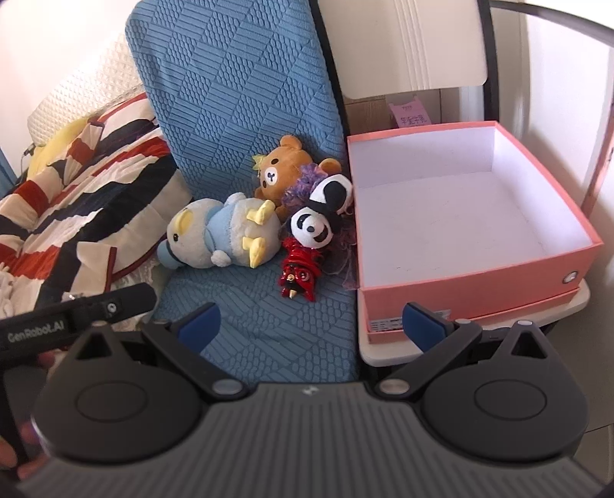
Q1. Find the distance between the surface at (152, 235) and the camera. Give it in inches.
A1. 20.3 inches

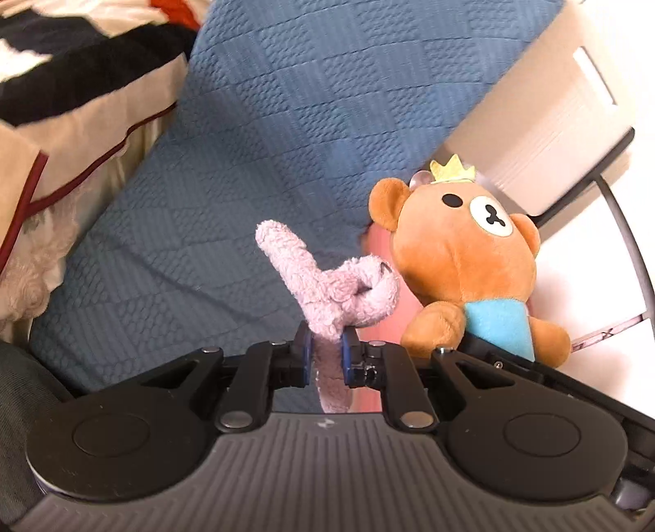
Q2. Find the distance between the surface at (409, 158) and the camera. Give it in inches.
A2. 16.6 inches

